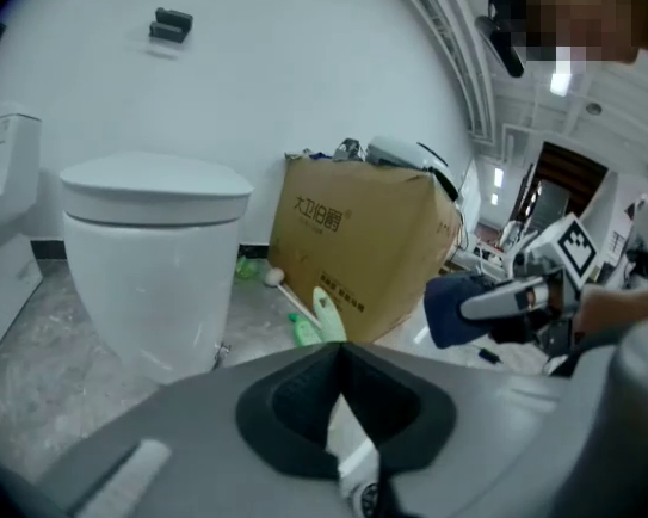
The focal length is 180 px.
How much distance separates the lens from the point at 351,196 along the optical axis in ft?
1.96

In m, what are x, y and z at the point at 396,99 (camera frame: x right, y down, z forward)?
(0.599, -1.356, 1.132)

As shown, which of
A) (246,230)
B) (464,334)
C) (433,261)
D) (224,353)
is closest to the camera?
(464,334)

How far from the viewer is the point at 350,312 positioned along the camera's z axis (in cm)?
62.7

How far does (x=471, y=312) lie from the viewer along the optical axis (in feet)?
0.50

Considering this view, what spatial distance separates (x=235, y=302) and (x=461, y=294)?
30.50 inches

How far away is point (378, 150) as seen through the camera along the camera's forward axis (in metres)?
0.68

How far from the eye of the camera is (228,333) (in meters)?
0.56

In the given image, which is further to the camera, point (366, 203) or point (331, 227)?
point (331, 227)

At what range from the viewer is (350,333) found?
632 mm

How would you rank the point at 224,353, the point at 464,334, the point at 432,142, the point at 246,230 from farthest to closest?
1. the point at 432,142
2. the point at 246,230
3. the point at 224,353
4. the point at 464,334

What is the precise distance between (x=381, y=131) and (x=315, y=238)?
1155 millimetres

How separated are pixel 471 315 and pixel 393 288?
38.4cm

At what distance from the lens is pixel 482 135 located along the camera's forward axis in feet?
7.46

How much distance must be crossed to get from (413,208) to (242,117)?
2.918 ft

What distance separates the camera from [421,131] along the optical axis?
1506 mm

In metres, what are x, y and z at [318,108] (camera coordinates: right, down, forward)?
(-0.049, -0.894, 0.869)

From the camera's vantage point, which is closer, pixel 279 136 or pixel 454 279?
pixel 454 279

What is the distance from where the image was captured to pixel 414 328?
874 mm

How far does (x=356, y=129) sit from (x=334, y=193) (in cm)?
80.8

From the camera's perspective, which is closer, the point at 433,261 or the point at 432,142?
the point at 433,261

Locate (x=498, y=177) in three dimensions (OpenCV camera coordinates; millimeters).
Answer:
(4207, -1970, 2983)

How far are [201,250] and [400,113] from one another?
5.990 ft
